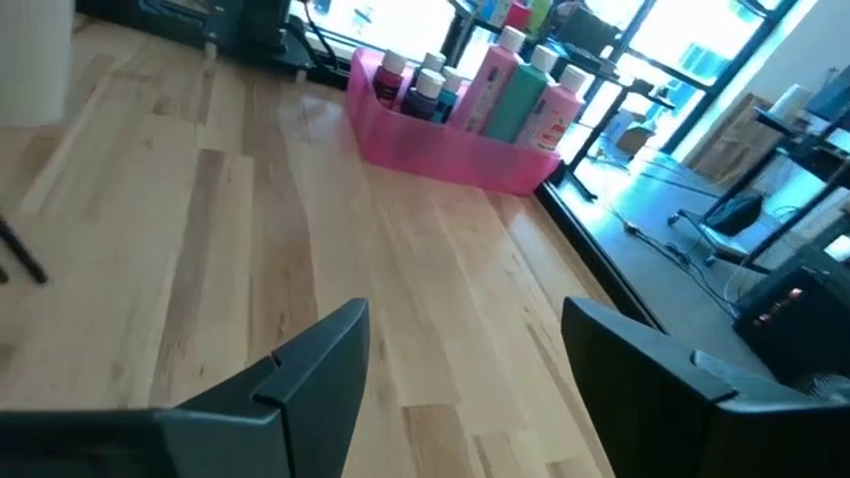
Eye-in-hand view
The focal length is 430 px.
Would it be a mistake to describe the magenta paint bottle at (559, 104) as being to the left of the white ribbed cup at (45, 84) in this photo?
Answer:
yes
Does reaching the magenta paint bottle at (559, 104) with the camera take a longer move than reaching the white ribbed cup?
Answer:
yes
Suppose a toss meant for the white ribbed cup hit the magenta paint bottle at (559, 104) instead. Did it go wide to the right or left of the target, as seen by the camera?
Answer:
right
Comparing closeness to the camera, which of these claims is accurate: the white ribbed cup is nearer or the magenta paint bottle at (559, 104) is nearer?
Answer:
the white ribbed cup is nearer
